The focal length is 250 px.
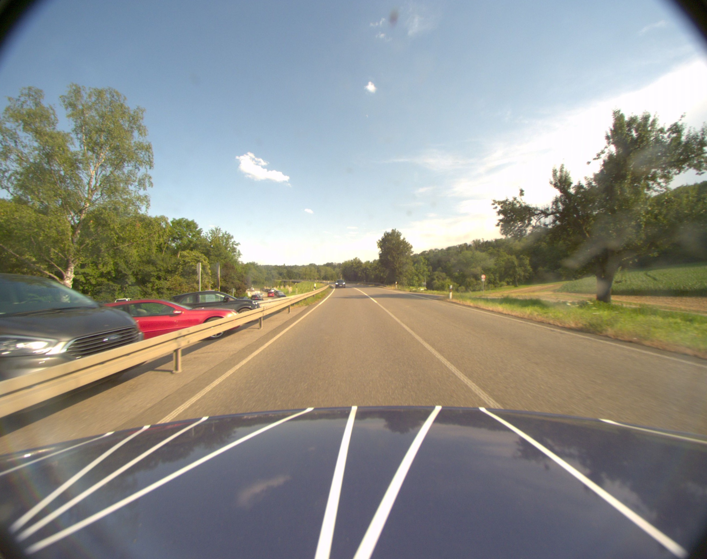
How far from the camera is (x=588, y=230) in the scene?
16.4 metres

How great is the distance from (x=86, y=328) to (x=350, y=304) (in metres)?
13.3

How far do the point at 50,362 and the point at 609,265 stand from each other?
23.2 meters

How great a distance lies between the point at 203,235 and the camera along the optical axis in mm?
69509

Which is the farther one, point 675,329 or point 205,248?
point 205,248

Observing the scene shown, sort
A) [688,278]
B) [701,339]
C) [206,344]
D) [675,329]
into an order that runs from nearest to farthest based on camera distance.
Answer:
[206,344], [701,339], [675,329], [688,278]

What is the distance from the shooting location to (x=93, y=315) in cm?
403

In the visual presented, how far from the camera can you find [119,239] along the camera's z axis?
51.1 feet

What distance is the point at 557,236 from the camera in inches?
768

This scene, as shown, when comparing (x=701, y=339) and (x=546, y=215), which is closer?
(x=701, y=339)

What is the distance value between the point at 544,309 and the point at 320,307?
13476mm

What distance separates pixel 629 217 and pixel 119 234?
28480 millimetres

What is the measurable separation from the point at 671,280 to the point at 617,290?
55.3ft

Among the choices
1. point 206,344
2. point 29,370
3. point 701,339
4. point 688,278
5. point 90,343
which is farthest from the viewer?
point 688,278

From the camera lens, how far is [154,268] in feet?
136

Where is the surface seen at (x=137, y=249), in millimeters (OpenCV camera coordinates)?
(-14158, -2123, 16140)

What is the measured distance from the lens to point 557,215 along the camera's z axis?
18.5 meters

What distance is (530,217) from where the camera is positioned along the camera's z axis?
1747cm

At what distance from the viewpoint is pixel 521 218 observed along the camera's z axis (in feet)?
57.6

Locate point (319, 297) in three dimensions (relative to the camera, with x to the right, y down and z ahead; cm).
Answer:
(-318, 132, 2234)

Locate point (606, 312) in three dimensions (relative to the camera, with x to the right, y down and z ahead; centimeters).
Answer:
(1248, 152, 1231)

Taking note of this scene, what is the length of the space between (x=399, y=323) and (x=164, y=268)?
1984 inches

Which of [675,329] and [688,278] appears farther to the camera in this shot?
[688,278]
